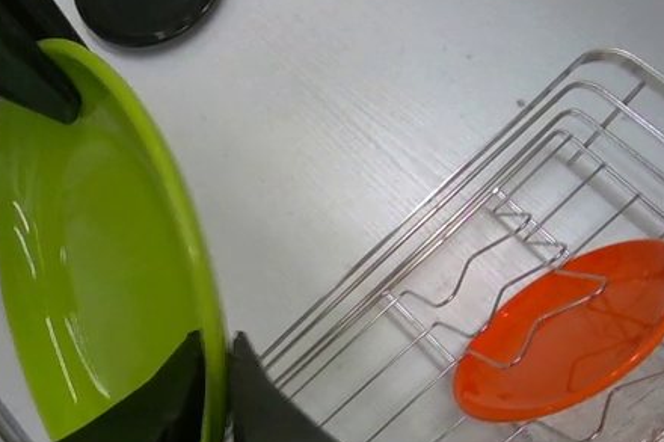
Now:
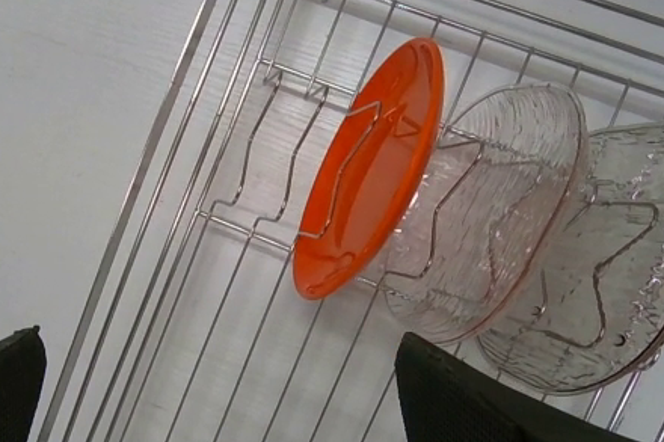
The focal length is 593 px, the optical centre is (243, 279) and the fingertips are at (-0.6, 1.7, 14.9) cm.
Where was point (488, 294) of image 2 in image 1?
out of view
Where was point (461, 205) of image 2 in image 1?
[628, 397]
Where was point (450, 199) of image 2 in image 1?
[623, 389]
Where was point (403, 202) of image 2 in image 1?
[609, 383]
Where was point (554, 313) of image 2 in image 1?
out of view
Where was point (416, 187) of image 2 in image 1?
[623, 374]
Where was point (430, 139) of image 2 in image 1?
[657, 341]
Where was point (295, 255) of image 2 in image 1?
[456, 369]
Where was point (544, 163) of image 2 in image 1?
out of view
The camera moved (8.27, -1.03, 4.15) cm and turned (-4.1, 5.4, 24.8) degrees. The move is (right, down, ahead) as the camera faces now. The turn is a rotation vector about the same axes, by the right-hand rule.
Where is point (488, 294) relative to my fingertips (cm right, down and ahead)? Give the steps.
Match in image 1: out of view, so can't triangulate
Depth ~ 29.8 cm
Right of the camera = (x - centre x) * depth / focal length = (488 - 243) * 29.8 / 593 = 12.3 cm
Down from the camera = (y - centre y) * depth / focal length = (294 - 279) * 29.8 / 593 = 0.8 cm
Offset = (right, down, depth) - fingertips = (12.3, 0.8, 29.8) - (-0.6, 1.7, 14.9) = (12.9, -0.9, 14.9) cm
Is that point where the fingertips would close? no
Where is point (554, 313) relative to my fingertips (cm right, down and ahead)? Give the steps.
Match in image 1: out of view, so can't triangulate
Depth ~ 32.9 cm
Right of the camera = (x - centre x) * depth / focal length = (554 - 243) * 32.9 / 593 = 17.3 cm
Down from the camera = (y - centre y) * depth / focal length = (313 - 279) * 32.9 / 593 = 1.9 cm
Offset = (right, down, depth) - fingertips = (17.3, 1.9, 32.9) - (-0.6, 1.7, 14.9) = (17.9, 0.2, 18.0) cm
Is that point where the fingertips would close? no
